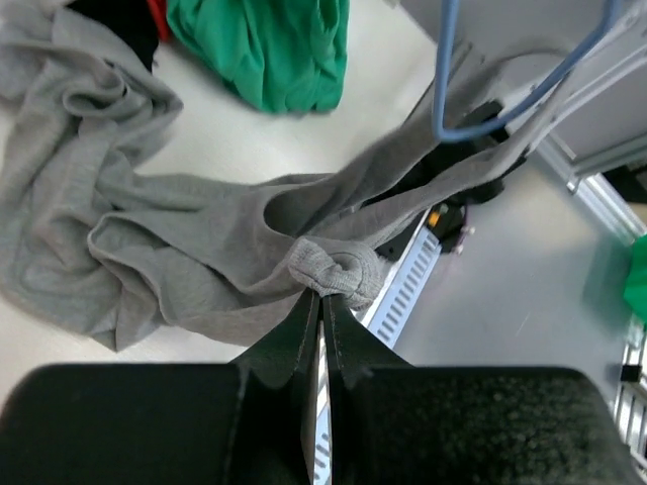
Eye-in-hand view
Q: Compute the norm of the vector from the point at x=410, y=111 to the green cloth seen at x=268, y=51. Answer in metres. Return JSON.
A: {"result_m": 0.227}
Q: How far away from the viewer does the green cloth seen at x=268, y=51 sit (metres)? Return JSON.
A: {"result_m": 0.387}
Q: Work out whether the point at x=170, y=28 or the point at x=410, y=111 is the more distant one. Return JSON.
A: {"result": "point at x=410, y=111"}
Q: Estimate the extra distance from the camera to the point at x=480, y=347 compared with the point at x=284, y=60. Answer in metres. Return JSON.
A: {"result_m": 0.100}
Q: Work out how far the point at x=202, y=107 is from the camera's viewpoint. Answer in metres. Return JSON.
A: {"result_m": 0.399}
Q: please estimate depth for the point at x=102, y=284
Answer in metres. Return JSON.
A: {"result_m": 0.302}
